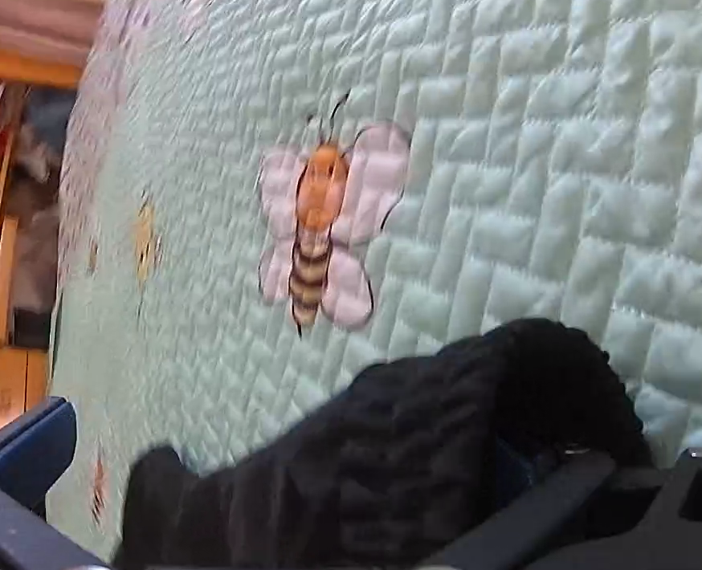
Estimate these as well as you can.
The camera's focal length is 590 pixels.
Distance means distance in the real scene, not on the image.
need distance the spot at <202, 201> to the spot at <177, 429> 16.0 cm
From where the camera stands, is the spot at <564, 22> or the spot at <267, 76> closer? the spot at <564, 22>
The spot at <136, 279> vs the spot at <2, 407>, which is nearer the lens? the spot at <136, 279>
